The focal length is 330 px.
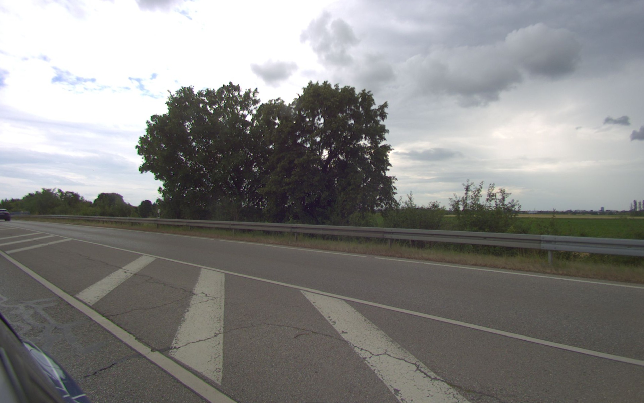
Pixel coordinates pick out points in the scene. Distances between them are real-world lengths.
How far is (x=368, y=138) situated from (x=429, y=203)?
8.09m

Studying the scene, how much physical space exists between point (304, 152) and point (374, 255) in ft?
33.0

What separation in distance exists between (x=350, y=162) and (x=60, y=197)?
63.2 meters

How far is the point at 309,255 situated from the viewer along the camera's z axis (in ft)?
32.2

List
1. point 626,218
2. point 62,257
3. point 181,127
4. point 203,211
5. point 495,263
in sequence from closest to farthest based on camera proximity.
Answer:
point 495,263, point 626,218, point 62,257, point 181,127, point 203,211

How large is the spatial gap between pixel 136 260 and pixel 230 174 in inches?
613

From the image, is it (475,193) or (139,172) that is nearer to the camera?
(475,193)

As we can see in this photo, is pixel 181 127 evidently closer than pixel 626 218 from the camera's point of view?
No

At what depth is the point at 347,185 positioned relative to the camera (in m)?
17.2

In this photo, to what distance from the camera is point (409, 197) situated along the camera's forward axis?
1307 cm

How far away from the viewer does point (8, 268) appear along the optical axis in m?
8.07

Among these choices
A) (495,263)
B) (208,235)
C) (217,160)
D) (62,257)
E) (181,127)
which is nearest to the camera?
(495,263)

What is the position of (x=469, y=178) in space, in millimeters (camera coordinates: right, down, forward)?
(4743, -654, 10426)

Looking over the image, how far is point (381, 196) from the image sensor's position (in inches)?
722

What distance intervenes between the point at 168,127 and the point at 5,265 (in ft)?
46.7

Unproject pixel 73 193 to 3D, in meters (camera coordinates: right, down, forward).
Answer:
(-43.34, -1.18, 59.53)

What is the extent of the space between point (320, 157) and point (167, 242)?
797 cm

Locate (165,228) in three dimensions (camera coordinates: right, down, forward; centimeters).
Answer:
(-913, 166, 2022)

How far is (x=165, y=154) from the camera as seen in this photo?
804 inches

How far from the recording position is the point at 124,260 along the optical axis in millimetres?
9030

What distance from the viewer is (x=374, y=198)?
55.5 ft

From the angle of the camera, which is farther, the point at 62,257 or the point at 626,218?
the point at 62,257

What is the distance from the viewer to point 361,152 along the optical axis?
1727 centimetres
